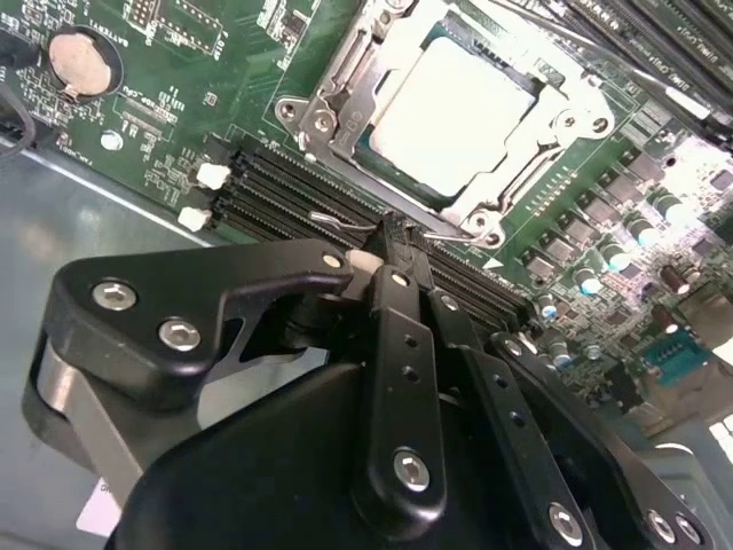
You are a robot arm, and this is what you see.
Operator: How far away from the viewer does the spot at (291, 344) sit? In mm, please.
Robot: Roughly 108 millimeters.
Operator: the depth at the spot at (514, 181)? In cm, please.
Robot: That's 16.5 centimeters.
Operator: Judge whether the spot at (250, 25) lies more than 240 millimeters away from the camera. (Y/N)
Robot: N
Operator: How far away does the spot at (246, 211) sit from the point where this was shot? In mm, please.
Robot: It's roughly 182 millimeters from the lens.
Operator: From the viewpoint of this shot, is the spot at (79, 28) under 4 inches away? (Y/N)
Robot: N
